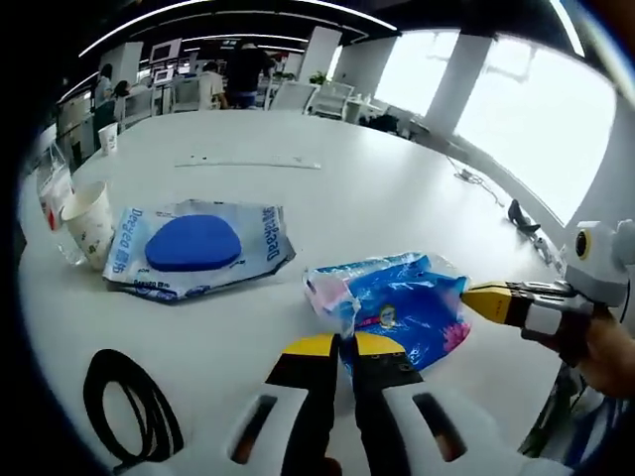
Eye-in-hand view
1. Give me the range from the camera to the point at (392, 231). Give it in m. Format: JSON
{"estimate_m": 0.311}
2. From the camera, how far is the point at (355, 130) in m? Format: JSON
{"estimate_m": 0.796}
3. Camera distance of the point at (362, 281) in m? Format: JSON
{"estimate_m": 0.156}
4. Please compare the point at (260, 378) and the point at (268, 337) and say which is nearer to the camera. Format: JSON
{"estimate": "point at (260, 378)"}
